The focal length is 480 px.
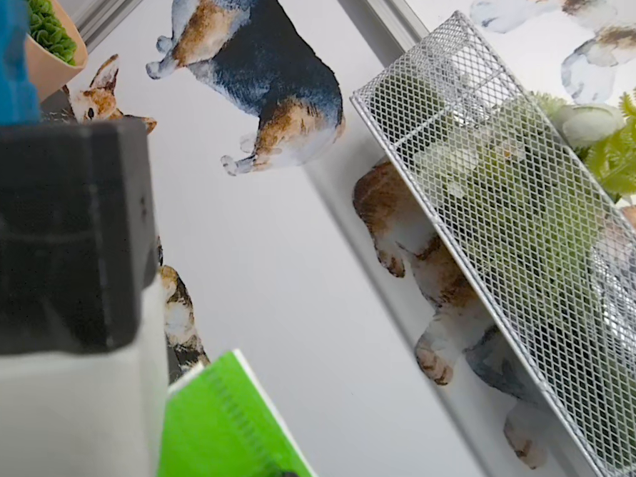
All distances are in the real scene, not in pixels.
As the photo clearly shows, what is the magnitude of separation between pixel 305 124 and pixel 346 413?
0.313 meters

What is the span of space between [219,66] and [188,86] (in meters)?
0.049

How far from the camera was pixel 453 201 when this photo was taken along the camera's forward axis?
423 millimetres

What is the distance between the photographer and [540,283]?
0.405m

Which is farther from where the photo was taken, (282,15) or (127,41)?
(127,41)

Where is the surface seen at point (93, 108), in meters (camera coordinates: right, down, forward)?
(-0.340, -0.183, 0.664)

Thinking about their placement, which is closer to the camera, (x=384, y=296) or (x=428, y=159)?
(x=428, y=159)

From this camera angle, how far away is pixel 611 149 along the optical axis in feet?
1.284

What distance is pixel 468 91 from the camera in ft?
1.397

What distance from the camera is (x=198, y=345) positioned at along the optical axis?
0.593 meters

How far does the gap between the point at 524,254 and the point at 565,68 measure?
228 millimetres

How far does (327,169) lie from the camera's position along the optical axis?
1.893ft

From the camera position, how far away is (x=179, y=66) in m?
0.637

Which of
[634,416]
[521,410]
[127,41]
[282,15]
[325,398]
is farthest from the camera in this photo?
[127,41]

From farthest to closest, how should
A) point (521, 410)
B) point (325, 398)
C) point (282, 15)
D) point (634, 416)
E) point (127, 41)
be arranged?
1. point (127, 41)
2. point (282, 15)
3. point (325, 398)
4. point (521, 410)
5. point (634, 416)

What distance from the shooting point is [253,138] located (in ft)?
1.979

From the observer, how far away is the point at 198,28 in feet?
2.089

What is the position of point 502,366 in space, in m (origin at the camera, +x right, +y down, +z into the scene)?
(0.169, 0.115, 0.518)

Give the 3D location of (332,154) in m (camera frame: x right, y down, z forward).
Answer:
(0.012, -0.092, 0.578)

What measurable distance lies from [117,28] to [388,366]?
1.890 ft

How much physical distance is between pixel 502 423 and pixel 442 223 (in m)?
0.212

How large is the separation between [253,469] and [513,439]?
1.596 feet

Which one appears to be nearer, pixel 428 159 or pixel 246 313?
pixel 428 159
